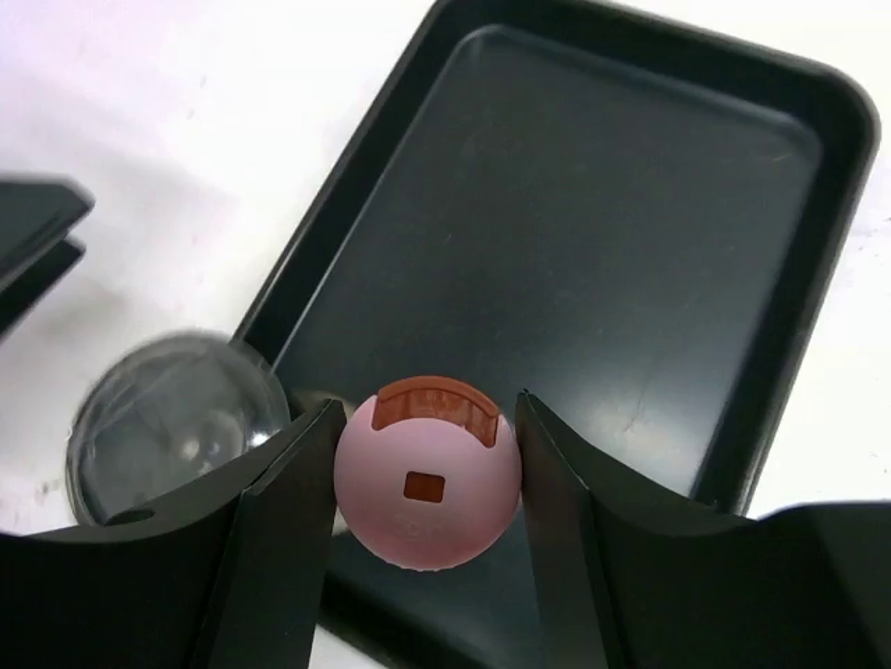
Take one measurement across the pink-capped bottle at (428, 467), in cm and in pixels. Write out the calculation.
Real span ≈ 4.5 cm
Opposite edges: (428, 377), (428, 569)
Span in the image = 569 - 377 = 192 px
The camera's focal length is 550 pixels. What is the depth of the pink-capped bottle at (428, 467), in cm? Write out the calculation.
Depth = focal length × real span / span in the image = 550 × 4.5 / 192 = 12.9 cm
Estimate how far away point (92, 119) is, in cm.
34.3
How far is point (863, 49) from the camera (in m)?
0.298
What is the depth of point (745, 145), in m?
0.290
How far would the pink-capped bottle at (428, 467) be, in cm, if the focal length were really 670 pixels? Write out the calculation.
Depth = focal length × real span / span in the image = 670 × 4.5 / 192 = 15.7 cm
